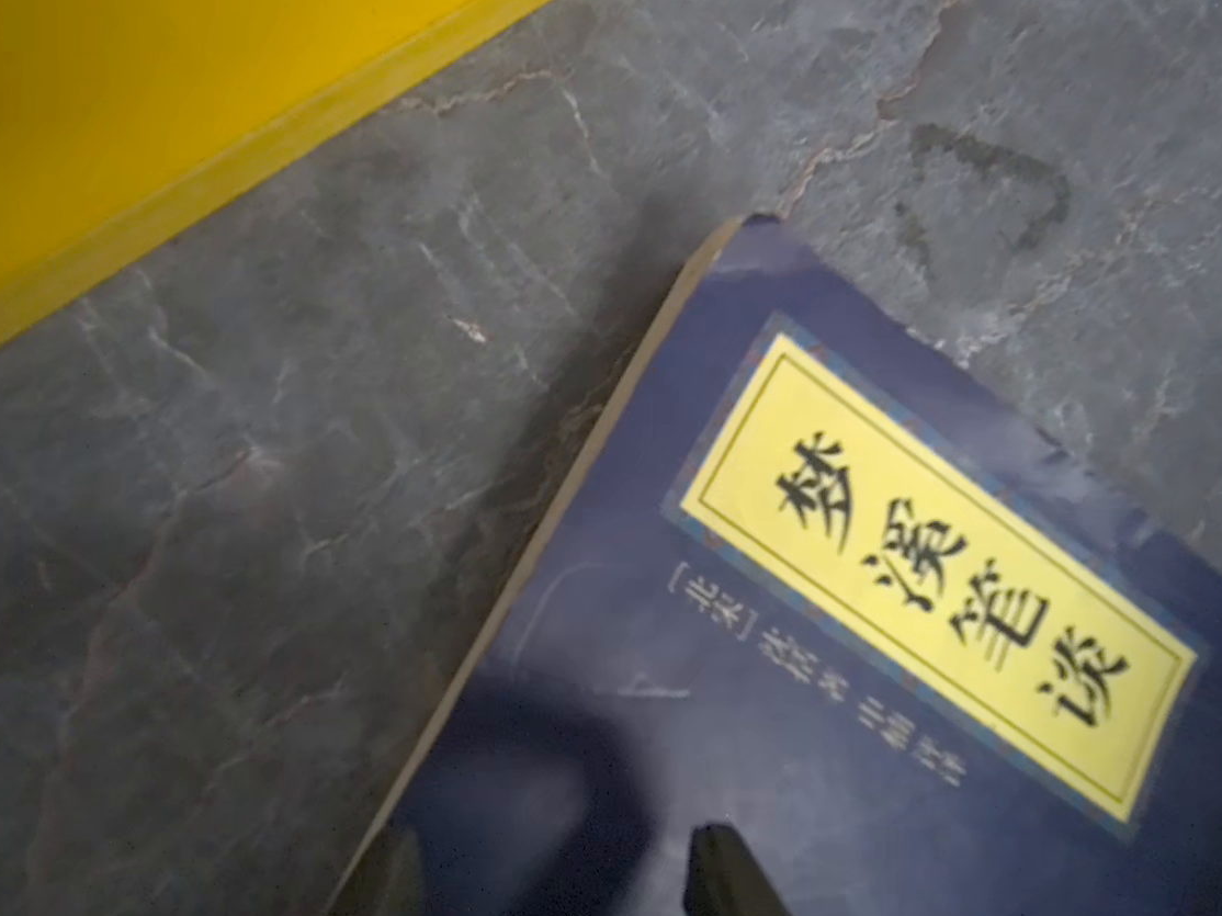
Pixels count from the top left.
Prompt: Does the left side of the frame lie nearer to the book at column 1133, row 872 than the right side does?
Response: no

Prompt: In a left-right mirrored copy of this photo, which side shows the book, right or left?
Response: left

